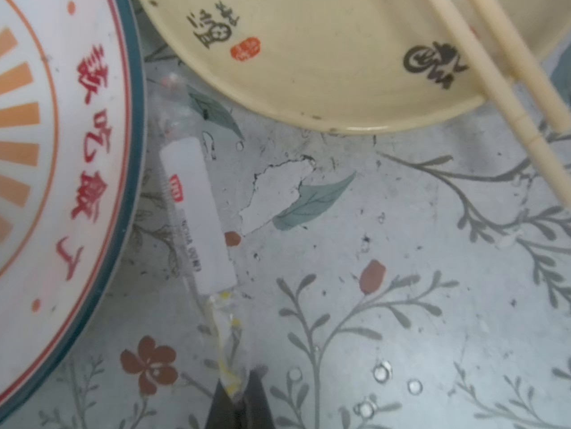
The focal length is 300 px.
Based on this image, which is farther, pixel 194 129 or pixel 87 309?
pixel 194 129

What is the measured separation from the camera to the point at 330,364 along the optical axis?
0.103m

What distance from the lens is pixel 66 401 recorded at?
94 millimetres

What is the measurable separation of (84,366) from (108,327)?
0.015 meters

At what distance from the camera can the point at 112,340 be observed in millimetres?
96

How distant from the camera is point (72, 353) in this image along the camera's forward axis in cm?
9.5

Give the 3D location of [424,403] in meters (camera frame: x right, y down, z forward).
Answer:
(0.044, 0.058, 0.104)

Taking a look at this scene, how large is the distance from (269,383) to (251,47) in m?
0.105

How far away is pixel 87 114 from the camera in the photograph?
0.084 m

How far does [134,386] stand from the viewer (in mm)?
96

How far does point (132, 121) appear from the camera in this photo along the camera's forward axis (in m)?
0.079

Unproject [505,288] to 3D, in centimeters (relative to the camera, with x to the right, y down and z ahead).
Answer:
(7.0, 2.3, 10.8)

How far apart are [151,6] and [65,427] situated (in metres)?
0.132

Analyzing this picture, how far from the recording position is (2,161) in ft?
0.285

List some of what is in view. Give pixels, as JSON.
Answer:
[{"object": "white paper label", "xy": [198, 216]}]

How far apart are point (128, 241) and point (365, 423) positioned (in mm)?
98
